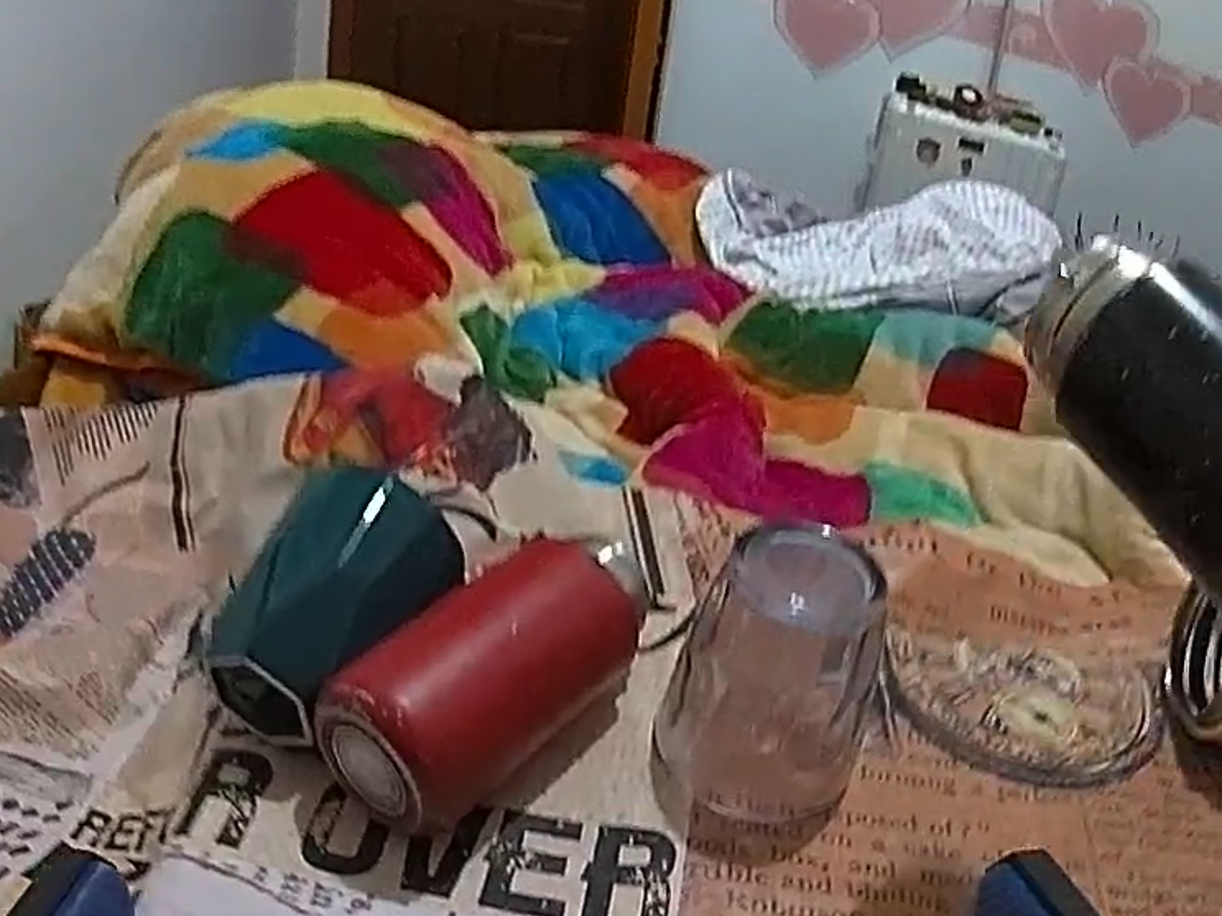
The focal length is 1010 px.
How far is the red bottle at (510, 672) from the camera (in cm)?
33.5
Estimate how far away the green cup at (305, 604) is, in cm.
35.6
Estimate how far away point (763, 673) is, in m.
0.31
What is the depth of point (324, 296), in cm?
69.0
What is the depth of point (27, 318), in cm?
161.6
